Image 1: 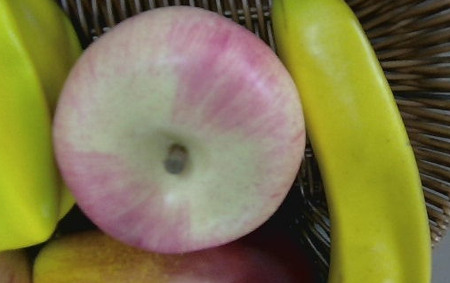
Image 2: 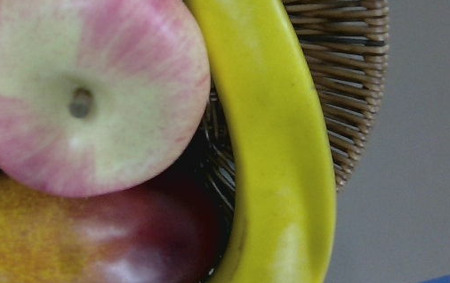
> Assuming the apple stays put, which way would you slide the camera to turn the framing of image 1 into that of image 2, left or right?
Right.
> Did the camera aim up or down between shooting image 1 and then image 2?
Down.
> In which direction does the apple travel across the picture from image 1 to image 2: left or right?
Left.
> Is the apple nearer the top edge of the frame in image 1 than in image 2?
No.
